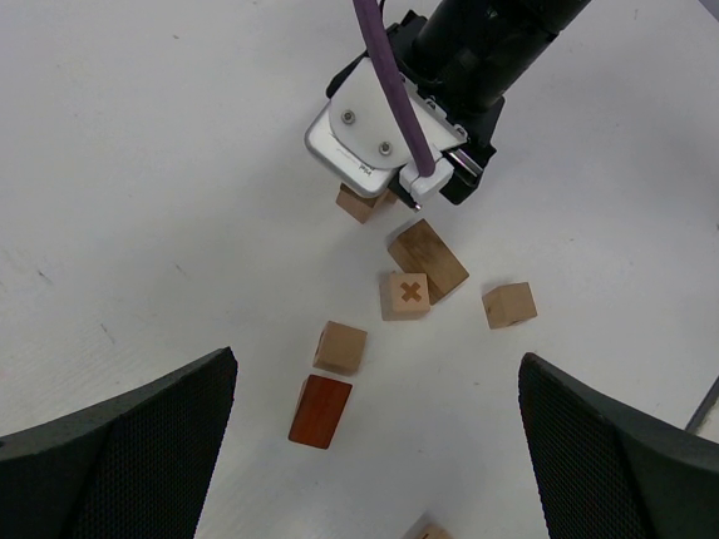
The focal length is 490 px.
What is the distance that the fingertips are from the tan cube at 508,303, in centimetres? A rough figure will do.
About 26cm straight-line.
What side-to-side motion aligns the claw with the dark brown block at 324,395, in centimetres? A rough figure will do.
Roughly 4cm to the left.
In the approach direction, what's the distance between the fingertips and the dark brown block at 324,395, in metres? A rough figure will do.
0.08m from the fingertips.
